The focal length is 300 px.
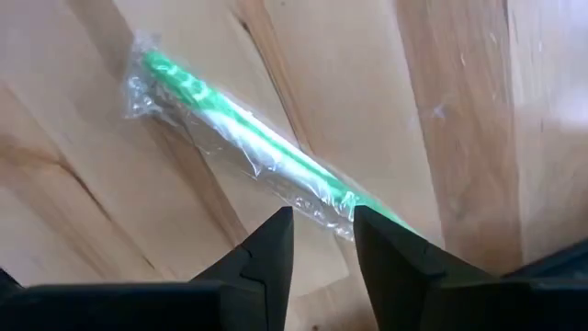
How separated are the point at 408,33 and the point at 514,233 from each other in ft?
0.445

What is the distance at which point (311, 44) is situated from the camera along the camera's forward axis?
0.373 feet

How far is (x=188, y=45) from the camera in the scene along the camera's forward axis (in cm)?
10.6

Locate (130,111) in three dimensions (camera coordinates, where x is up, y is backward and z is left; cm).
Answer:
(2.0, -11.2, 6.4)

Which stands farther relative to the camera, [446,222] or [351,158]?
[446,222]

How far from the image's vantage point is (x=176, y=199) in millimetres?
129

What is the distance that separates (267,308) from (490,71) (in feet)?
0.445

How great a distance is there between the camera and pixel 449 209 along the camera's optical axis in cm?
15.8

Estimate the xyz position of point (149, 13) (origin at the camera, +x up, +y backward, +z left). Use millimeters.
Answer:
(52, -101, 51)

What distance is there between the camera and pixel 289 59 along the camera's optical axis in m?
0.114

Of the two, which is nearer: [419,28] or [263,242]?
[263,242]

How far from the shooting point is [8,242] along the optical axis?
123 mm

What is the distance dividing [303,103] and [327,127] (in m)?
0.015

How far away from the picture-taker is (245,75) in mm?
114

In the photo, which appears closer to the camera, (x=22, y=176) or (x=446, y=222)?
(x=22, y=176)

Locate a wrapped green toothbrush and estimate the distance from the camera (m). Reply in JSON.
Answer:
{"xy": [244, 138], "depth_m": 0.120}

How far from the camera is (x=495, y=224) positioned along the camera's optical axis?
168 mm

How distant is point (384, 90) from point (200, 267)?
4.66 inches
